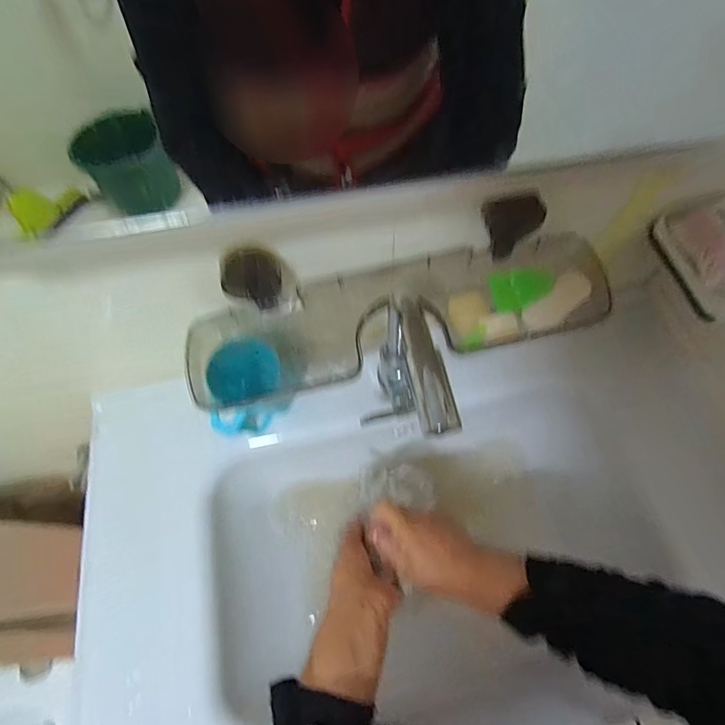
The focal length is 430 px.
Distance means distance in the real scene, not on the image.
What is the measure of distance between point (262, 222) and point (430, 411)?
1.260ft

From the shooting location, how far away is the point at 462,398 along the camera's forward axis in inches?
26.45

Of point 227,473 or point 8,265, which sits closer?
point 227,473

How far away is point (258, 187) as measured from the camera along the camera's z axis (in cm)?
59.8

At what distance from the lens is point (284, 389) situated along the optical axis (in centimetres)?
47.1

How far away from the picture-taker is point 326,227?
0.570 metres

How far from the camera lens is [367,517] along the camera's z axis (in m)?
0.476

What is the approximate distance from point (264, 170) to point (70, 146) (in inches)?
93.96

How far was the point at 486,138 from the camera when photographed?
573 millimetres

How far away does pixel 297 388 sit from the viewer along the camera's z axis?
1.537 ft

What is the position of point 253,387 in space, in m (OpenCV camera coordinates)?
(-0.117, 0.026, 0.470)

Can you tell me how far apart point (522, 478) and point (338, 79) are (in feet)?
1.916

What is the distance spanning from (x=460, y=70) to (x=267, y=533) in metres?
0.652

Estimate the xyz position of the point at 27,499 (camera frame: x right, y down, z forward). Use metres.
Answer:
(-0.740, 0.301, 0.991)

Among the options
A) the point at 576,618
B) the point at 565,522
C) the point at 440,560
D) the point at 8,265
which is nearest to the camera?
the point at 576,618

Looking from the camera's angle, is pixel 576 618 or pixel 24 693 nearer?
pixel 576 618

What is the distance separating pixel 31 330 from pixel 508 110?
3.319 ft

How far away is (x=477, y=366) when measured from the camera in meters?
0.665

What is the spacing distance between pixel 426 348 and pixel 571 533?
42.5 centimetres

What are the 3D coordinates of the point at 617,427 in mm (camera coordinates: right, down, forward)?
(357, 90, 596)

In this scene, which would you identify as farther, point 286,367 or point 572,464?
point 572,464

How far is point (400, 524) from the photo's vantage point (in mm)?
455

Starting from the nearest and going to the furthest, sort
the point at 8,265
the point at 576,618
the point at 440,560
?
the point at 576,618, the point at 440,560, the point at 8,265
